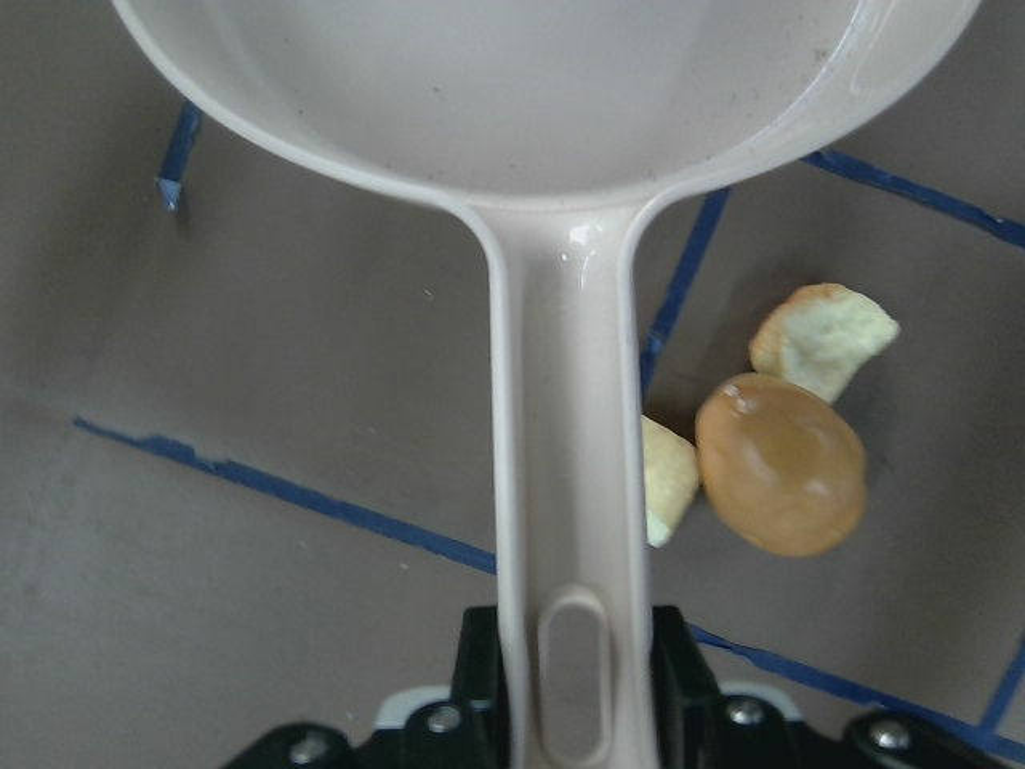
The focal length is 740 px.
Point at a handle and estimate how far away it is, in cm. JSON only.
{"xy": [564, 340], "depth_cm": 15.8}
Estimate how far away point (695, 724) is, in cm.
11.7
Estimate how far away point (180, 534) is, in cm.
41.9
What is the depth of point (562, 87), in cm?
21.2
